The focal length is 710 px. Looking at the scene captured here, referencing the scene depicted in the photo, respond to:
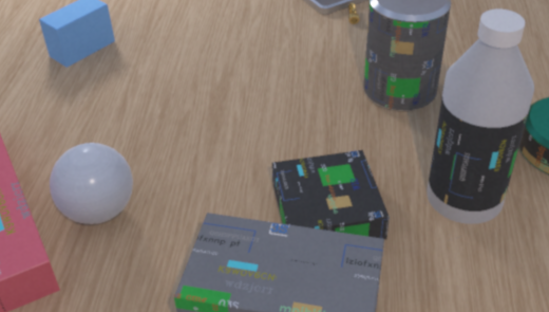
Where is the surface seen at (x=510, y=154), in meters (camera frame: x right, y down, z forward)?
(0.181, -0.001, 0.545)

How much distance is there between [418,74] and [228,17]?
26.9cm

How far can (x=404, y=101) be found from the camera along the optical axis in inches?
26.94

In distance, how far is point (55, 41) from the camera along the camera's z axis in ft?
2.467

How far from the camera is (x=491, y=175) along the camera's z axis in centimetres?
55.2

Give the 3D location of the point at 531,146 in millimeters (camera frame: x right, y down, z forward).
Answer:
(227, -8, 626)

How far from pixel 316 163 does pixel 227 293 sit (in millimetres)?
178

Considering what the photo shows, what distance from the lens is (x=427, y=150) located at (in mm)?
656

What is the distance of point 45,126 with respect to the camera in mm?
696

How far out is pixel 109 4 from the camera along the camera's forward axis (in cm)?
86.3

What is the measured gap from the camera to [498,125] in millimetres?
517

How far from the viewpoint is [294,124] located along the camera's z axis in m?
0.689

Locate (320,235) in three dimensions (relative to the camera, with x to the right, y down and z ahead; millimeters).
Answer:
(32, 55, 498)

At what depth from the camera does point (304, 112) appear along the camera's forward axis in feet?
2.301
